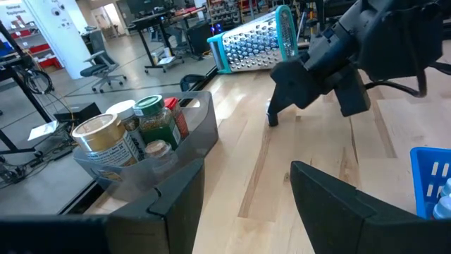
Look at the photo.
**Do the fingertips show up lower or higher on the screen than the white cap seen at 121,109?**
In the photo, the fingertips appear lower than the white cap seen at 121,109.

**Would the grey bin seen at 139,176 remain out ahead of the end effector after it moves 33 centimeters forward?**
no

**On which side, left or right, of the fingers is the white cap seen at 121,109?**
left

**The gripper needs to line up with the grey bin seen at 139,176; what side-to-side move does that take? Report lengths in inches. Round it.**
From here, 5 inches to the left.

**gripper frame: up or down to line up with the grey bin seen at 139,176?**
Go down.

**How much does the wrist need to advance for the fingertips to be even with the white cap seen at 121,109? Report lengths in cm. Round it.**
Around 22 centimeters forward.

